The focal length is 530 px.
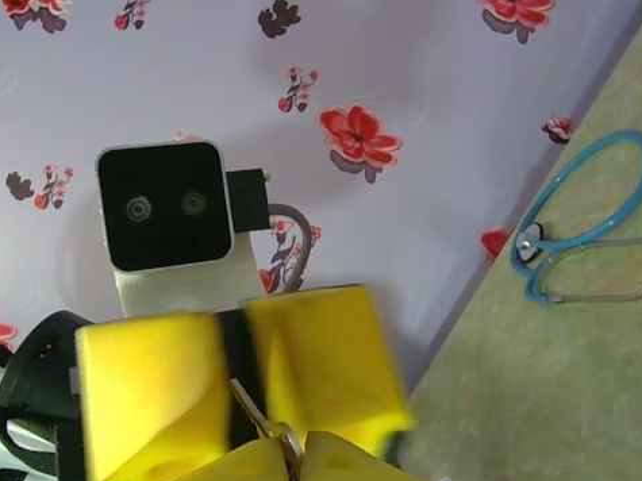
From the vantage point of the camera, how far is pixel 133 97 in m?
0.70

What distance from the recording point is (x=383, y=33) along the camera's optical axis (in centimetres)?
72.3

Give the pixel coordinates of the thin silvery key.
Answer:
[257,411]

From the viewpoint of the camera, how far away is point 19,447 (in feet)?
1.04

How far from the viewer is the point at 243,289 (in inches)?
7.25

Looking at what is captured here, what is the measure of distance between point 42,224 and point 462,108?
1.958ft

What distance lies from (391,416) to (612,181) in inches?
19.83

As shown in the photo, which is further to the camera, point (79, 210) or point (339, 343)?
point (79, 210)

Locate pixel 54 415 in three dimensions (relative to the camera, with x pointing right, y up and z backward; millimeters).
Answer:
(-120, -79, -226)

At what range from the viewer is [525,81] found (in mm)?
738

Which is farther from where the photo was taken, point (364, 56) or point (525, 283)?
point (364, 56)

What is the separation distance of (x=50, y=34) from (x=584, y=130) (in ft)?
2.27

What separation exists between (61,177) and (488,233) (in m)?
0.59

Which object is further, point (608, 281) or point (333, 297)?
point (608, 281)

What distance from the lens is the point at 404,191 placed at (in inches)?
28.85

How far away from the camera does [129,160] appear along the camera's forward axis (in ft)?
0.56

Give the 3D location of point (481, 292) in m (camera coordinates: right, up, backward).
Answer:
(0.192, -0.063, -0.646)

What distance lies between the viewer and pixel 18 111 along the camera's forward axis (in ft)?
2.27
